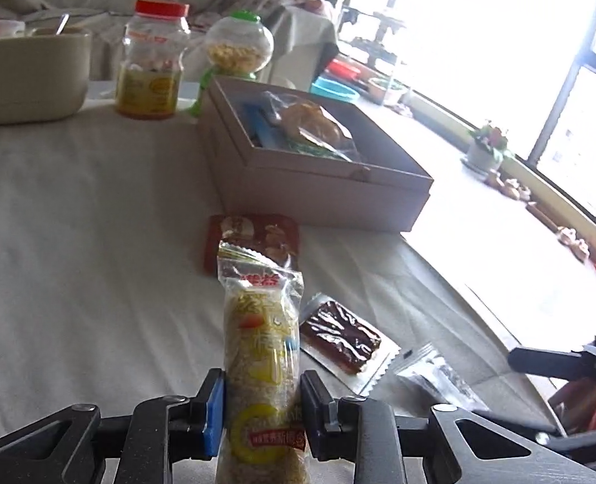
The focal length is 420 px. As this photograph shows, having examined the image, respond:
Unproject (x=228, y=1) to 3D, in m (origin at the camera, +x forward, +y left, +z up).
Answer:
(1.936, 0.339, 1.292)

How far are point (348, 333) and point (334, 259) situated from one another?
0.277 ft

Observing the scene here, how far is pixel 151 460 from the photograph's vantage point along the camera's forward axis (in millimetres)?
67

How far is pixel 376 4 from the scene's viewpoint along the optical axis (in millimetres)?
3350

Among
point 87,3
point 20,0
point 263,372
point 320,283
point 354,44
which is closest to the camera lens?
point 263,372

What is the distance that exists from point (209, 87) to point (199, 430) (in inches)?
16.81

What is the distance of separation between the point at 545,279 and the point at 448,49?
2173 millimetres

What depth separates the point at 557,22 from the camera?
2.290 meters

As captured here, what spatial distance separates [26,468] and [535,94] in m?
3.352

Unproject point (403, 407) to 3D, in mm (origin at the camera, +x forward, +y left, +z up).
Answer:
(240, -68, -101)

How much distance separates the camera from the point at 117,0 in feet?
5.525

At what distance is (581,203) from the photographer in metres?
2.470

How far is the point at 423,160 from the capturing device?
8.331 ft

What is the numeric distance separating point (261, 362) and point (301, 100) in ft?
1.428

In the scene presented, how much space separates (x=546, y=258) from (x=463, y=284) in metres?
2.053

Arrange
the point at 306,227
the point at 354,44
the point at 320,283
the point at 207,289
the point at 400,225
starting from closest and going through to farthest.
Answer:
the point at 207,289 → the point at 320,283 → the point at 306,227 → the point at 400,225 → the point at 354,44

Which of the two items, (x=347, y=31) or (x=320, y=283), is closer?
(x=320, y=283)

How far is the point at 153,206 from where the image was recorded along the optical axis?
33.1 cm

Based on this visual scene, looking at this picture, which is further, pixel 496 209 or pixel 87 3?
pixel 496 209

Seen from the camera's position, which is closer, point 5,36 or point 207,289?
point 207,289

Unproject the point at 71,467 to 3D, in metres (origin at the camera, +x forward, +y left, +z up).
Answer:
(0.061, 0.042, -0.042)

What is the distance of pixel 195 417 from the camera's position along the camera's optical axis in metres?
0.096

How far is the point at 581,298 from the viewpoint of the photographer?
70.96 inches
